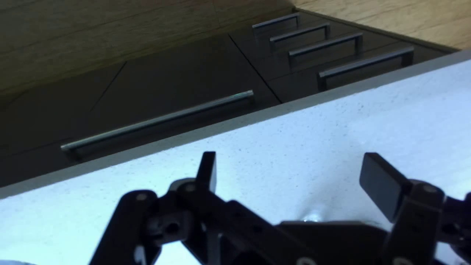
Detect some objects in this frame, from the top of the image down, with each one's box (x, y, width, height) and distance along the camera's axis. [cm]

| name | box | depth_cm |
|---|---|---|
| dark drawer cabinet | [65, 35, 214, 125] | 62.3 |
| dark drawer cabinet | [268, 42, 176, 61] | 49.2 |
| dark drawer cabinet | [0, 64, 123, 93] | 72.7 |

